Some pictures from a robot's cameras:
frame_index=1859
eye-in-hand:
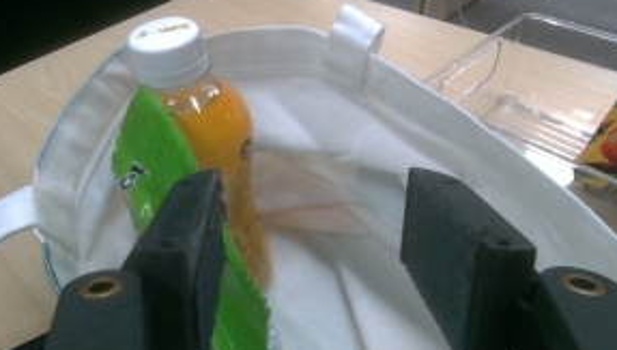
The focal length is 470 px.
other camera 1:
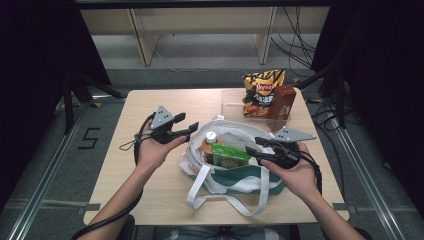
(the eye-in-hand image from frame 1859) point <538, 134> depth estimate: 39.3 cm
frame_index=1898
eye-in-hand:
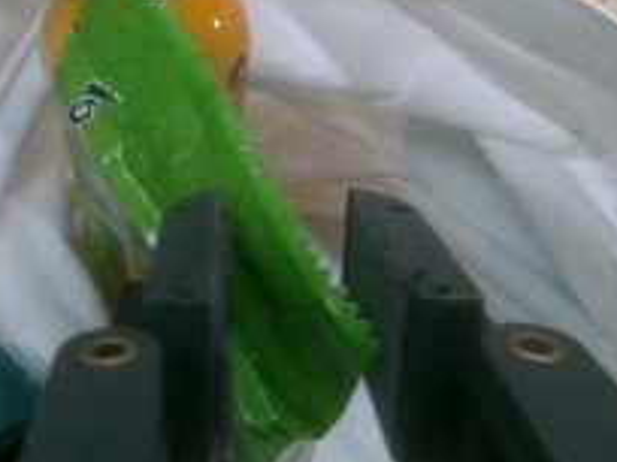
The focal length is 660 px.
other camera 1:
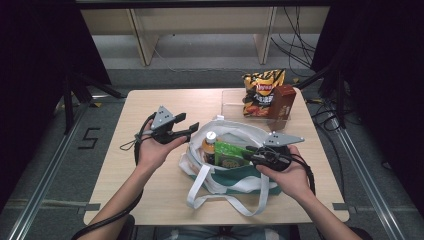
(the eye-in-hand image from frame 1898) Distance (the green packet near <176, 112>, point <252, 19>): 13.2 cm
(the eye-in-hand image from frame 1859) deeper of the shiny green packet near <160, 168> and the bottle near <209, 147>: The bottle
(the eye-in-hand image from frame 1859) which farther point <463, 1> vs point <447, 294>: Point <463, 1>
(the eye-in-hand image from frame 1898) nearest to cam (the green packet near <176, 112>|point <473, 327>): Point <473, 327>
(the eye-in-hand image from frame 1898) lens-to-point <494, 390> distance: 6.7 cm
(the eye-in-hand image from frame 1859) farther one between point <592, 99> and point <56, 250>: Point <592, 99>
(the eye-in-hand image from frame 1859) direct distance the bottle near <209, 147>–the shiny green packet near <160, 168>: 4.0 cm
